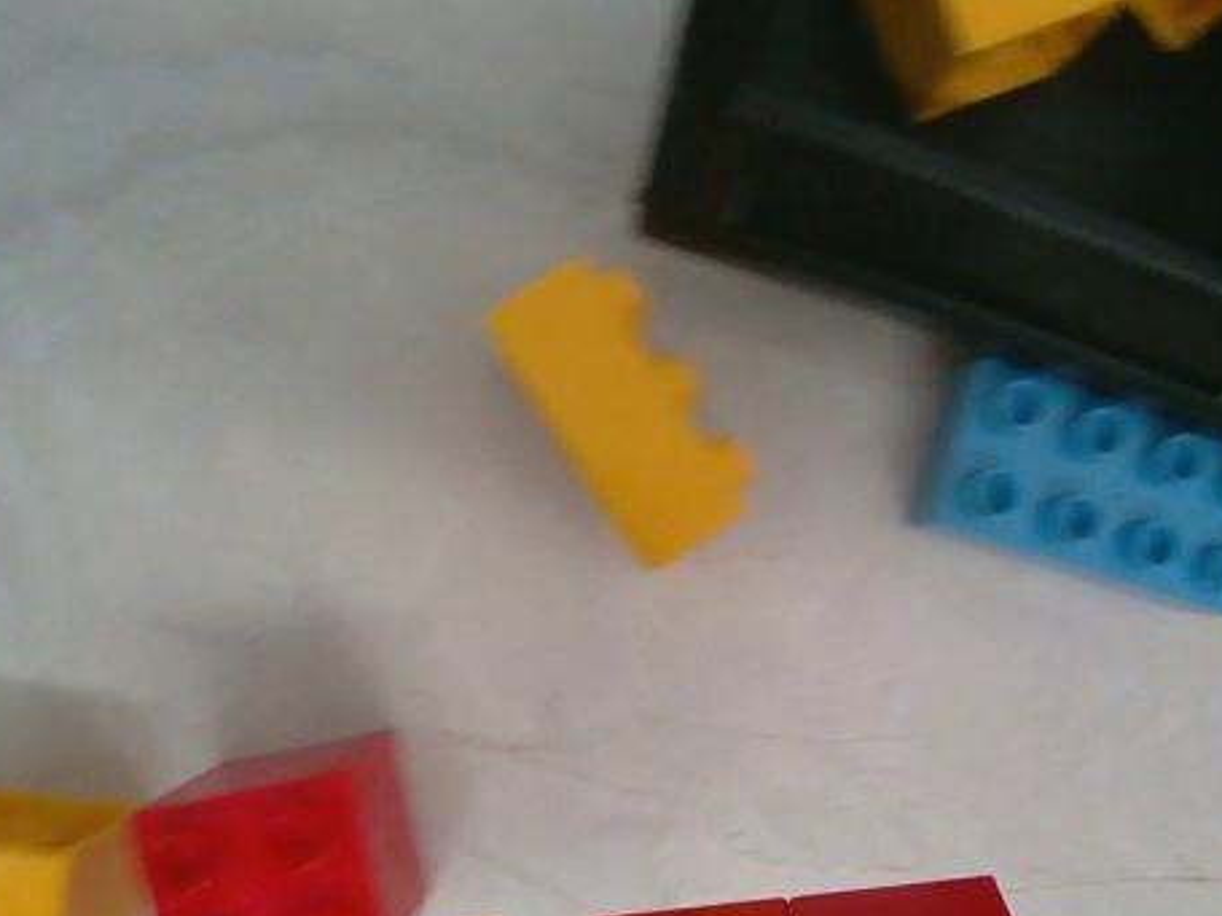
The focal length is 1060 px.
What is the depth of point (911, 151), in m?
0.158
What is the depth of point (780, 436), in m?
0.201
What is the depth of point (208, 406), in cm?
18.5
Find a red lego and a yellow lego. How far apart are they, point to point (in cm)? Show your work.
Red lego: at (283, 868), depth ≈ 15.4 cm
Yellow lego: at (616, 404), depth ≈ 16.5 cm
Difference in the image plane ≈ 8.5 cm
Depth difference = 16.5 − 15.4 = 1.1 cm
Total distance = √(difference in the image plane² + depth difference²) = √(8.5² + 1.1²) = 8.6 cm
